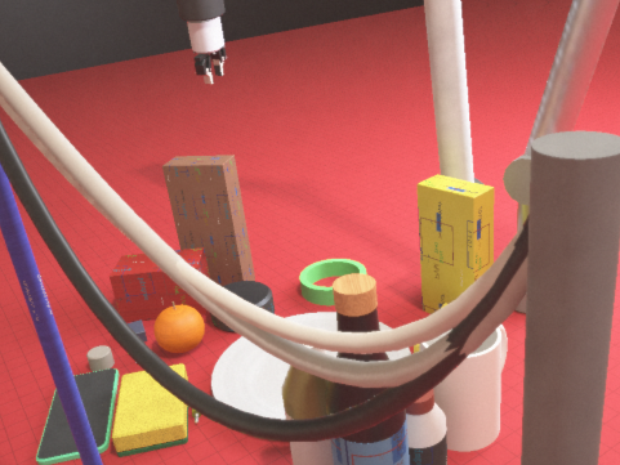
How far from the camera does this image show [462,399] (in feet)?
1.916

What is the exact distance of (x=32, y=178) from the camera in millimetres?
1602

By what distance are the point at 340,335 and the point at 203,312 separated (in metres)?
0.621

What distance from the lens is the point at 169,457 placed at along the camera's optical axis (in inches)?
25.59

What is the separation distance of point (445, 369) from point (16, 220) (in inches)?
12.52

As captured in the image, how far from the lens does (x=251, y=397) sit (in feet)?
2.330

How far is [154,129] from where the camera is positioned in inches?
75.71

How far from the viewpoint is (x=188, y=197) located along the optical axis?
2.967 ft

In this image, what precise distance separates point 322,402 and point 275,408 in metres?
0.179

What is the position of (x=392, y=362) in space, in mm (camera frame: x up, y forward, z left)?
(-58, 292, -37)

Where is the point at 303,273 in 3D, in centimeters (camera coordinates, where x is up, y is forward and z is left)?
(-5.9, 92.9, 0.8)

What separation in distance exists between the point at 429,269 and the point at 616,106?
1077 mm

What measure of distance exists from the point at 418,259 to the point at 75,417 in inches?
23.23

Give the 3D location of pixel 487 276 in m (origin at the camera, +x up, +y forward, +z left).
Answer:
(-0.016, 0.242, -0.066)

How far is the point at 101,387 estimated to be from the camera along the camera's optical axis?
761 mm

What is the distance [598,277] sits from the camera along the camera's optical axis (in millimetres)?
210

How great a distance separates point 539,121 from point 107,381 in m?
0.574

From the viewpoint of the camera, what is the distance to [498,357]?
0.583 metres
